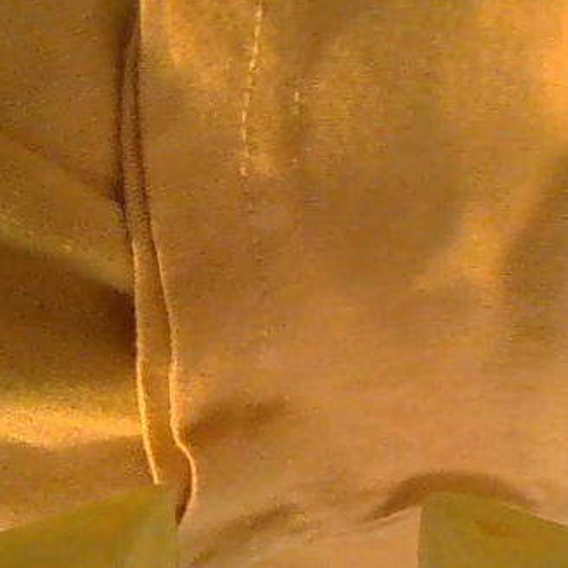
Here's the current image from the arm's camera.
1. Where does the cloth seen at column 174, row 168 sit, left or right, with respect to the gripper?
left
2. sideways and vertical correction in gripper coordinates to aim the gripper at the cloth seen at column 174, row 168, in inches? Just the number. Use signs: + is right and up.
-0.6, 1.7
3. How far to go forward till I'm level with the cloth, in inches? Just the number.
0.7
